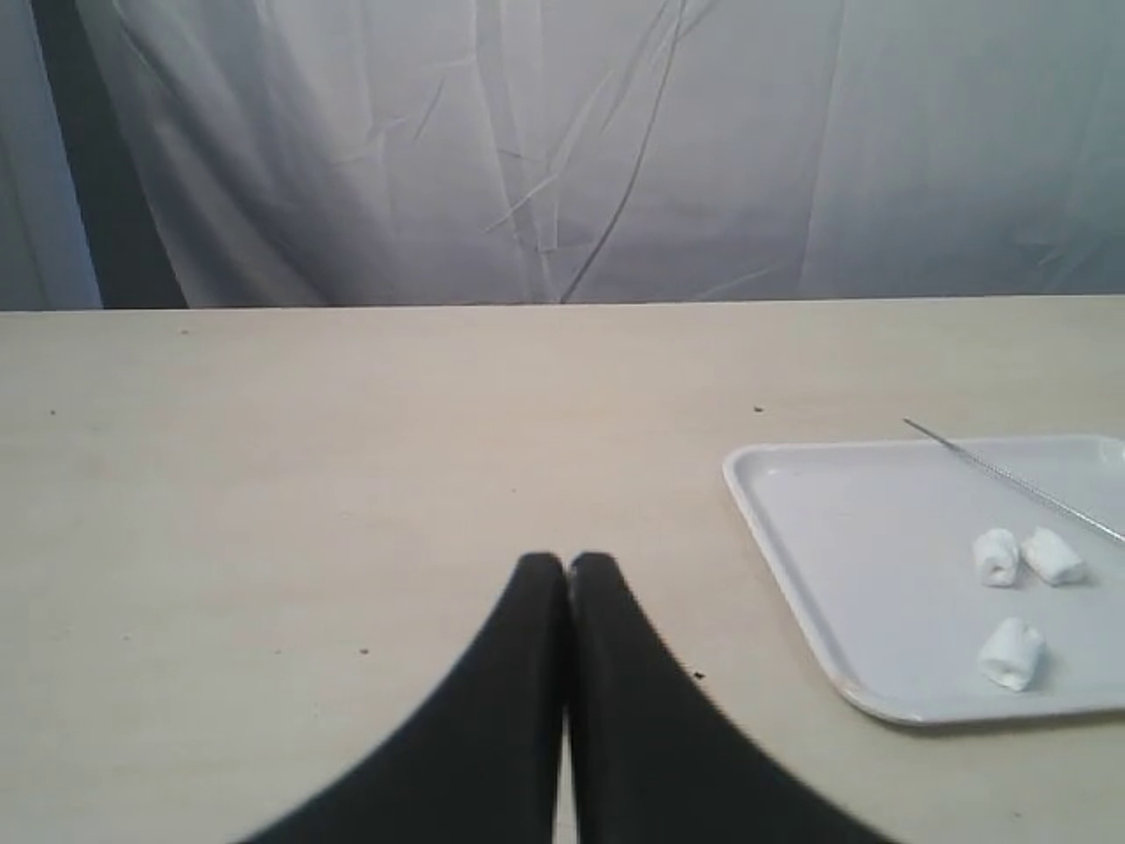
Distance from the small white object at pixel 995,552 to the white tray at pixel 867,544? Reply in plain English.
I'd say 5.7 centimetres.
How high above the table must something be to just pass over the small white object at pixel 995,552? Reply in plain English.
Its top is 1.8 centimetres up.
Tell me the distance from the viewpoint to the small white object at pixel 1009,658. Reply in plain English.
Around 36.0 centimetres.
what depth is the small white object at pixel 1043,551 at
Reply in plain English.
Its depth is about 41.8 centimetres.
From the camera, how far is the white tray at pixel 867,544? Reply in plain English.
It's about 43.5 centimetres away.
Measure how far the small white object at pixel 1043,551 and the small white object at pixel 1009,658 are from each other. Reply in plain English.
~8.1 centimetres
